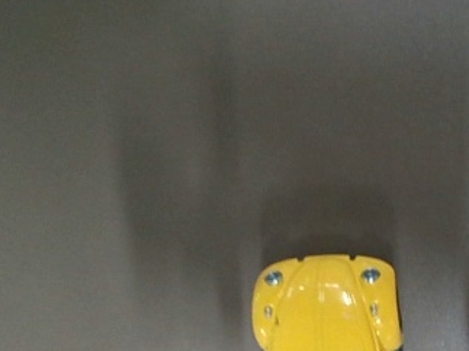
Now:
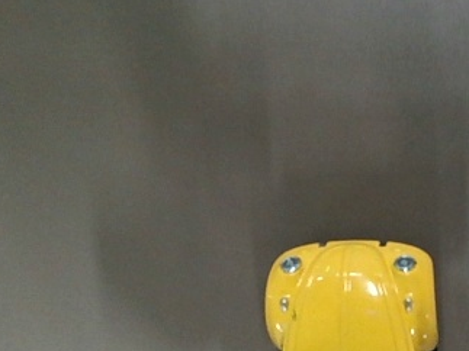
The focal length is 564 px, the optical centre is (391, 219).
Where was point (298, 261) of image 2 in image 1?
moved
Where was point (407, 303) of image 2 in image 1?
moved
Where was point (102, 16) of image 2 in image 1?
out of view
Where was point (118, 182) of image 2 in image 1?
out of view
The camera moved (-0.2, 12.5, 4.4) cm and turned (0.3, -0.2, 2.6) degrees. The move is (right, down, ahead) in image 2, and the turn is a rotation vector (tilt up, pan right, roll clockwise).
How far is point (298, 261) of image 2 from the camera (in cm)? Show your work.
Same point in image 1: it moved, so can't triangulate
Depth by eye ≈ 14.5 cm
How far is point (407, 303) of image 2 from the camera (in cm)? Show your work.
Same point in image 1: it moved, so can't triangulate
Depth by eye ≈ 14.1 cm
